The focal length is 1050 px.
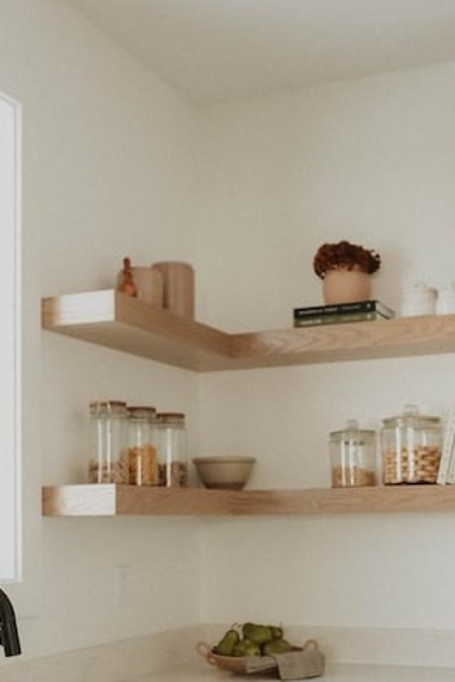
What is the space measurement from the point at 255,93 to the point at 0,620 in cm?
205

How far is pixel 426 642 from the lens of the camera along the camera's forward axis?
296 cm

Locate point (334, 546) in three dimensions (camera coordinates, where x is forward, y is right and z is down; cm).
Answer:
(315, 33, 62)

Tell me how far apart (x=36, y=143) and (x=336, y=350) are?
98 centimetres

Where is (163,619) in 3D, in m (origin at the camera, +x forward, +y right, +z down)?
(3.07, -0.19, 0.83)

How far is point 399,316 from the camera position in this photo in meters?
3.16

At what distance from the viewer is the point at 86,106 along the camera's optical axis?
9.73 ft

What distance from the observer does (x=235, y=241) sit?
3.49m

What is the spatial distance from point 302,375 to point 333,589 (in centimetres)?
67

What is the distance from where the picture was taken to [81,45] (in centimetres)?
297

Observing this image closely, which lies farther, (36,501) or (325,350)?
(325,350)

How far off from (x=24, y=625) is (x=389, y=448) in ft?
3.70

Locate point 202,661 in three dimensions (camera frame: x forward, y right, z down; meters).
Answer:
(3.16, -0.08, 0.99)

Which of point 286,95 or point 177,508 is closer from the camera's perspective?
point 177,508

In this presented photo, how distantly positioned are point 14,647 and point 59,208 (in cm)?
120

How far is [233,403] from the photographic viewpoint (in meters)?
3.39

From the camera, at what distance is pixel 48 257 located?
272cm

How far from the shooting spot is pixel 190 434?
3.40 m

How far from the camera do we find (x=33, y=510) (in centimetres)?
253

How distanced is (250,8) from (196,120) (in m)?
0.67
